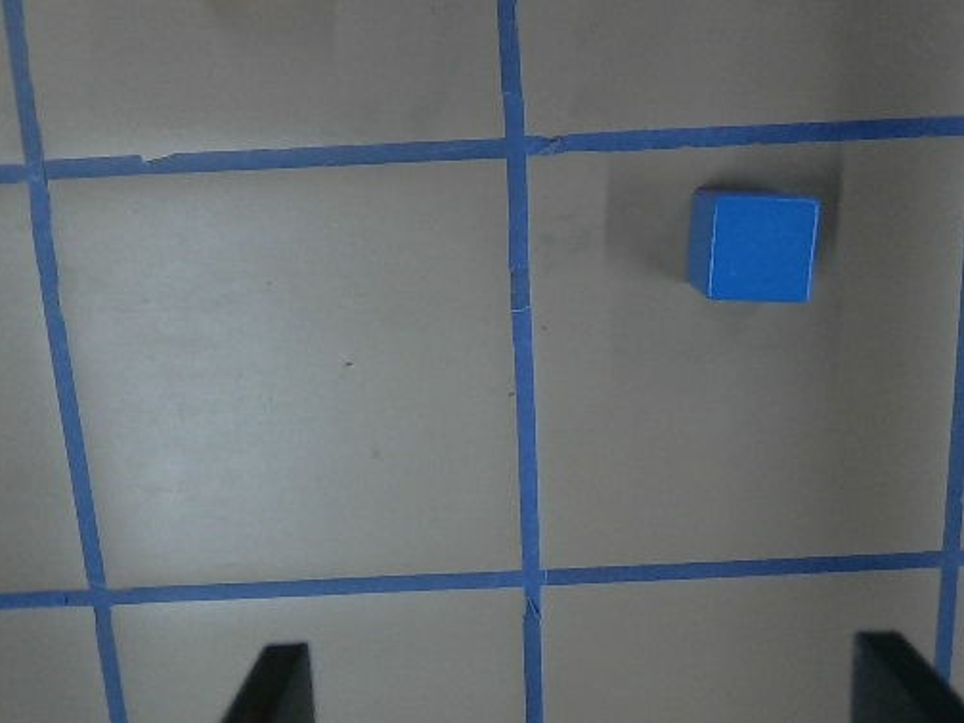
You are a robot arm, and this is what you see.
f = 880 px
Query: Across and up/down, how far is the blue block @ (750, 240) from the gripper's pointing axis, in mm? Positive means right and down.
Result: (99, -80)
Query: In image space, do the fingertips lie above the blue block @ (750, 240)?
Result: no
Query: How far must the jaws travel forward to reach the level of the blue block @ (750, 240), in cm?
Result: 26.1
